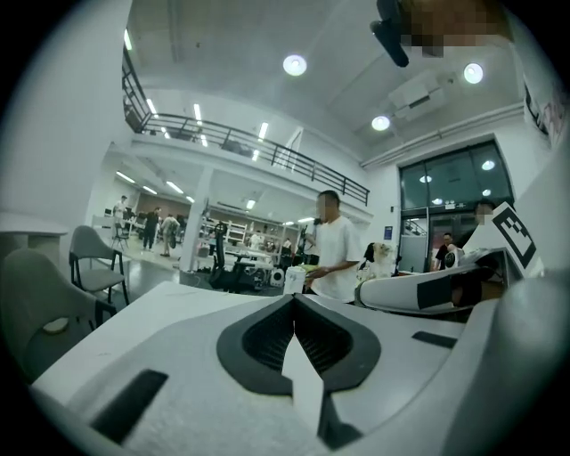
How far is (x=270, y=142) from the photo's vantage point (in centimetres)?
331.9

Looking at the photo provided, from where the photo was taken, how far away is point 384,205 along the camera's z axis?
425.2cm

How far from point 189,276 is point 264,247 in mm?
1863

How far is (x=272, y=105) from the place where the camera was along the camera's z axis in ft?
10.637

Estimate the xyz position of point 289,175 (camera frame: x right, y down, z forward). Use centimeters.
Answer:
(2.8, -135.0, 327.1)

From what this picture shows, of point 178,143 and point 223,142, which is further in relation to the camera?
point 223,142

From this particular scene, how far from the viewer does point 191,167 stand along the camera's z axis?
2.760m

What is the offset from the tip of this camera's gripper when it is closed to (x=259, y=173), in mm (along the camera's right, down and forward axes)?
(-703, -1370, 2936)

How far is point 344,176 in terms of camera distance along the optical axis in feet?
14.020

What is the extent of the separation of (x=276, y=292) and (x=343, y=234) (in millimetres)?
2060

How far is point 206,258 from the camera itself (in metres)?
2.698

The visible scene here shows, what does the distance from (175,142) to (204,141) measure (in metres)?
0.823

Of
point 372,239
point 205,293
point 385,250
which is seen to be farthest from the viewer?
point 372,239

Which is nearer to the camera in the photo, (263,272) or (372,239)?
(263,272)

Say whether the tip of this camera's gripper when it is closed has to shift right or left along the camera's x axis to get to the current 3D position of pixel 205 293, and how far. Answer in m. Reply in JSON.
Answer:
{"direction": "left", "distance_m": 0.373}

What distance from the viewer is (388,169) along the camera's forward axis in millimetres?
4218

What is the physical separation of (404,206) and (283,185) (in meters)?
4.255

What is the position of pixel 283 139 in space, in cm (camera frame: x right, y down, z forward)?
(-22.1, -384.5, 520.2)

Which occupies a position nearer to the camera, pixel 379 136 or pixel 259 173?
pixel 259 173

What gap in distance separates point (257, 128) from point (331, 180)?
12.374 feet

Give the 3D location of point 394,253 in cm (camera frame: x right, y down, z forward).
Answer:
(318.6, 75.5, 340.7)

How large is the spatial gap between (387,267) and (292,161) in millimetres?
4327

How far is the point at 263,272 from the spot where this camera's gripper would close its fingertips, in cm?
303.5

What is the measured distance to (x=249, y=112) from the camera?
400.2 centimetres

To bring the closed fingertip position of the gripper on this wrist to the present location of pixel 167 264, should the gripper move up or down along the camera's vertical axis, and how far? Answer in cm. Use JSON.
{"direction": "down", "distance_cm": 83.2}

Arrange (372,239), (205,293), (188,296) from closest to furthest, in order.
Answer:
(188,296) → (205,293) → (372,239)

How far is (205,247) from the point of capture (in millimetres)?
2720
